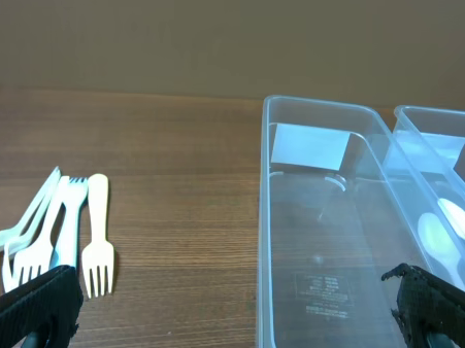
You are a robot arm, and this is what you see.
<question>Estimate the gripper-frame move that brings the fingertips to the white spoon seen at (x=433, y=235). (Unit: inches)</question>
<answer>In the end effector's own frame, reaching the white spoon seen at (x=433, y=235) takes a move of 6.9 in to the right, 4.7 in down and 6.8 in forward.</answer>
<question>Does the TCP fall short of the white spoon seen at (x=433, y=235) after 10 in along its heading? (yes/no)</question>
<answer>No.</answer>
